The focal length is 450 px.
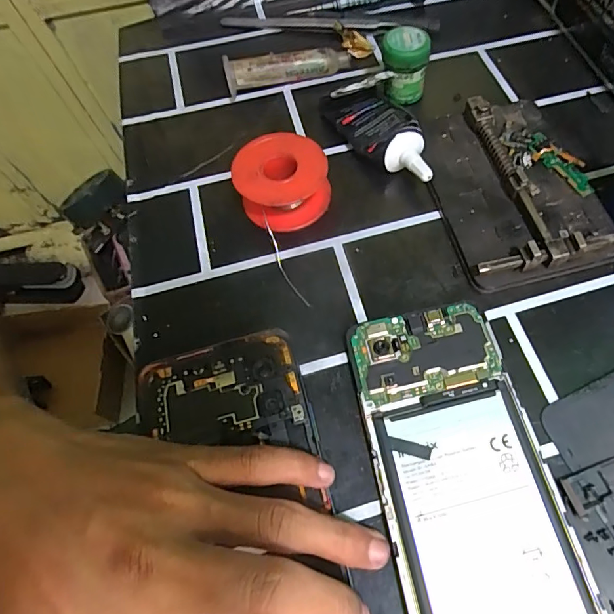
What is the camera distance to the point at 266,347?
0.235 metres

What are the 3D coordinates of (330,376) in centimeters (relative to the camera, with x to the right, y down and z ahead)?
(1.3, 3.4, 22.9)

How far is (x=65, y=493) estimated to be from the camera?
0.172 m

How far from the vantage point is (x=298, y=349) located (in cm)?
23.5

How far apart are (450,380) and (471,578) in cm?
8.0

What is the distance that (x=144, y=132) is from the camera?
32.6cm

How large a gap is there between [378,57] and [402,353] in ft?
0.818

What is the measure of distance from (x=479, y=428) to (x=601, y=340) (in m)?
0.084

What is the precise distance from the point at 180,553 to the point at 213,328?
114 mm

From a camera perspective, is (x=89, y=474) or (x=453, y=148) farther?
(x=453, y=148)

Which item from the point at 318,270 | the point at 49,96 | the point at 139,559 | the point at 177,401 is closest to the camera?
the point at 139,559

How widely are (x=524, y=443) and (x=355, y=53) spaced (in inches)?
11.69

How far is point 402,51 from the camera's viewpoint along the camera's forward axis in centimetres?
27.3

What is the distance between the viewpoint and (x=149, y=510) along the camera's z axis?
6.71 inches

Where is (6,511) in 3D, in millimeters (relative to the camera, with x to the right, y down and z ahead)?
(-98, 67, 170)

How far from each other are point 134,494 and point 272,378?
0.253 feet

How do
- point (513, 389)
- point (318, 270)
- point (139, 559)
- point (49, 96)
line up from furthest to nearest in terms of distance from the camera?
point (49, 96) → point (318, 270) → point (513, 389) → point (139, 559)

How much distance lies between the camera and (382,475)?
0.199 m

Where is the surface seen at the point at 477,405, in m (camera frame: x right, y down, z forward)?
(0.080, 0.046, 0.204)

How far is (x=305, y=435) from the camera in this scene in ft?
0.707

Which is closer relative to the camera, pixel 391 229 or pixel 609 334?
pixel 609 334

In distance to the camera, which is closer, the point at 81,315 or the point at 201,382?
the point at 201,382

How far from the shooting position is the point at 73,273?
1202 millimetres
